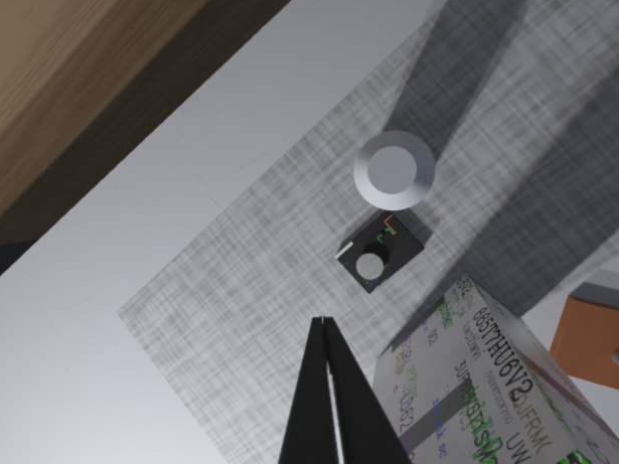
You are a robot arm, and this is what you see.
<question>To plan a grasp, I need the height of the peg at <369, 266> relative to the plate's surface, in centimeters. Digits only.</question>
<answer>1</answer>
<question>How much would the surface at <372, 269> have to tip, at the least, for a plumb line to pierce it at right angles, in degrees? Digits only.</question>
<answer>0</answer>
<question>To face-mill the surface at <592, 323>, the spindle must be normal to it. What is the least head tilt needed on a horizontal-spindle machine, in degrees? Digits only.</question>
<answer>90</answer>
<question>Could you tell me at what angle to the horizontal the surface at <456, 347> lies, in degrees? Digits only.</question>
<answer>90</answer>
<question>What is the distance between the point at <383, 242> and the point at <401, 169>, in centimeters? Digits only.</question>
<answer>14</answer>
